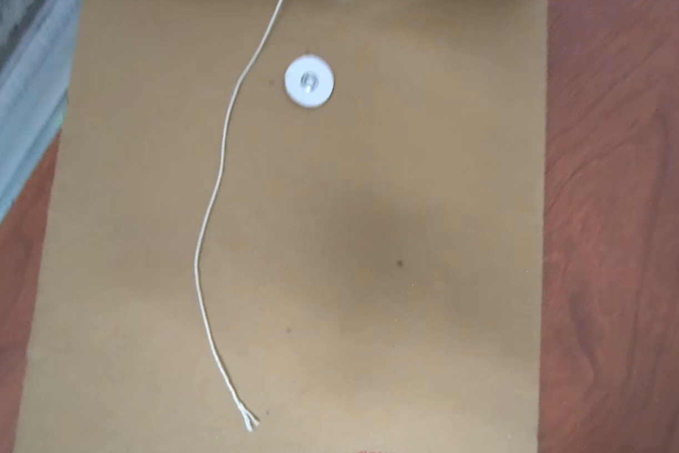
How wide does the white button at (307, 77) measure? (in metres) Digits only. 0.025
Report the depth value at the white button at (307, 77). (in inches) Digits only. 7.6
